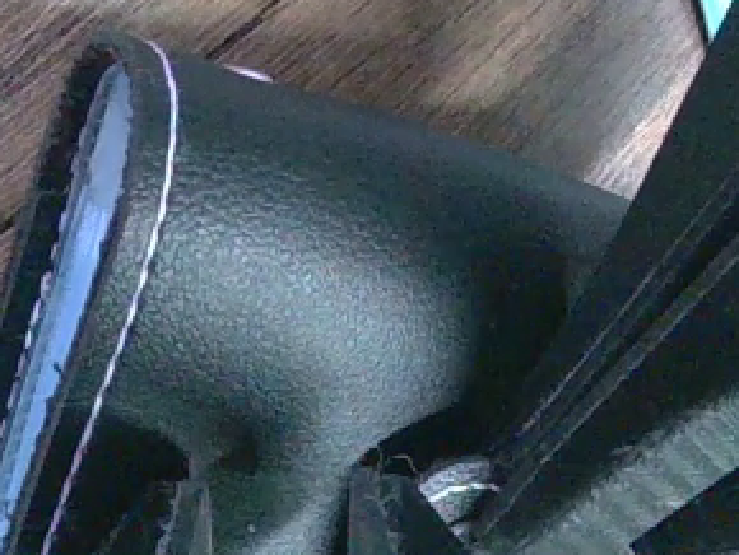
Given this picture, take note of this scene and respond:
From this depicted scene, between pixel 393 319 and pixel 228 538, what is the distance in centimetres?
2.7

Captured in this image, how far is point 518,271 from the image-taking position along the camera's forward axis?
114mm

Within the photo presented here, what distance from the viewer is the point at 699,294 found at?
0.093 meters

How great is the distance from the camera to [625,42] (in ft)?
0.486

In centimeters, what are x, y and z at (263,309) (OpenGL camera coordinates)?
(-1.0, -0.3, -9.5)

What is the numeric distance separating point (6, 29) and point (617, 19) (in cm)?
9.0

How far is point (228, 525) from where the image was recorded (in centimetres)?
10.1

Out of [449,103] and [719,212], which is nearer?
[719,212]

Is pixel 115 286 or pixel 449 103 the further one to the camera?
pixel 449 103

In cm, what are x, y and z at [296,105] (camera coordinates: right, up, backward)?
(-0.7, 1.7, -10.0)

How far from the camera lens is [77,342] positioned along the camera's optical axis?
8.8cm

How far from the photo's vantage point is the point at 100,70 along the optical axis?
9.4 cm

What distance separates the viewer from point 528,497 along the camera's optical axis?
106mm

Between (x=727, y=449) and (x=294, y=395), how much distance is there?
0.040 m

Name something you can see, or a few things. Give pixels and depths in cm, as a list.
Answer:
- card holder (317,294): 9.8 cm

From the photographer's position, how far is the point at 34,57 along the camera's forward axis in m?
0.096

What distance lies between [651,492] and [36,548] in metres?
0.057

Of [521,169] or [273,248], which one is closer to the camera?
[273,248]
